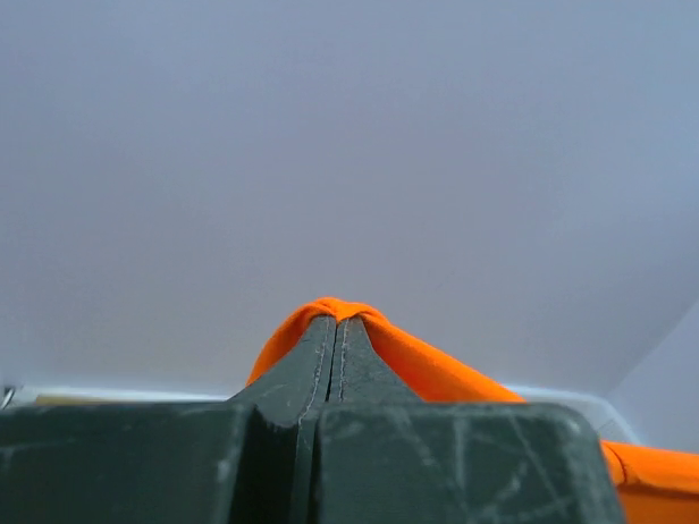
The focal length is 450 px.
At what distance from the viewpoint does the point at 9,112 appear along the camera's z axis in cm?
49.6

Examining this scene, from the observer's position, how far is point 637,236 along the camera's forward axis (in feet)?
2.392

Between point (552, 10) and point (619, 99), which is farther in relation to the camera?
point (619, 99)

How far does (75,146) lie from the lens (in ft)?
1.726

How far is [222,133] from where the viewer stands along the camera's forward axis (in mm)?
542

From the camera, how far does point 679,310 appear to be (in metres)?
0.855

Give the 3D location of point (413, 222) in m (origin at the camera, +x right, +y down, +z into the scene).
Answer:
(0.094, -0.057, 0.653)

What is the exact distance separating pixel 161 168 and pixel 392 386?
0.548 metres

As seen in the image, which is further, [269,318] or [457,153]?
[269,318]

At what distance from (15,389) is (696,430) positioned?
47.08 inches

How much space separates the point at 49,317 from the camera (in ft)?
2.161

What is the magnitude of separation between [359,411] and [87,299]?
72.8 centimetres

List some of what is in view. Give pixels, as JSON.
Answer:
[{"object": "cloth", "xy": [434, 373]}]

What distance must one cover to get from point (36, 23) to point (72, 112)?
0.088 meters

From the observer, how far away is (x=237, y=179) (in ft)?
1.897

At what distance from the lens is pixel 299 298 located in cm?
70.6

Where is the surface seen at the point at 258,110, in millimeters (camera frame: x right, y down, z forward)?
(-108, -180, 532)

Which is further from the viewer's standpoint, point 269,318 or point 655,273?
point 655,273
